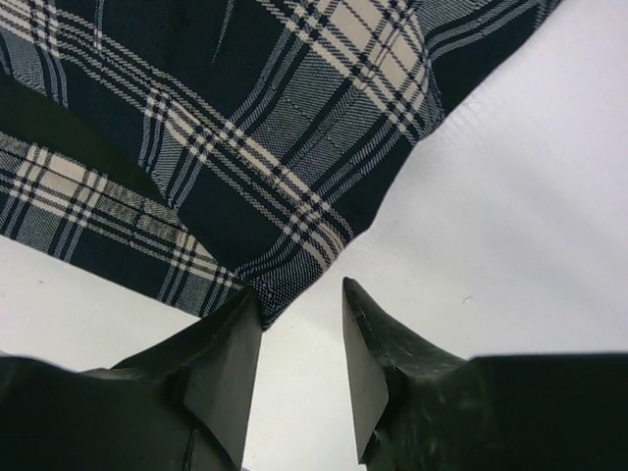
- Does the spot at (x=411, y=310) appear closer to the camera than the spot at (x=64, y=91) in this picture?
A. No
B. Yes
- A. No
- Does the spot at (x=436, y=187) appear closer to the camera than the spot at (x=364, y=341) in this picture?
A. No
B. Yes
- A. No
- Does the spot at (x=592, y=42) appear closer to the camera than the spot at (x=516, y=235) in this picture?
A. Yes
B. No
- A. Yes
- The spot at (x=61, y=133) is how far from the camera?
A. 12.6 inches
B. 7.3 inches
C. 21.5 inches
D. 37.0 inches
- B. 7.3 inches
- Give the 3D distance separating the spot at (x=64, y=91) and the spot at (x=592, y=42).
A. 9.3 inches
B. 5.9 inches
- A. 9.3 inches
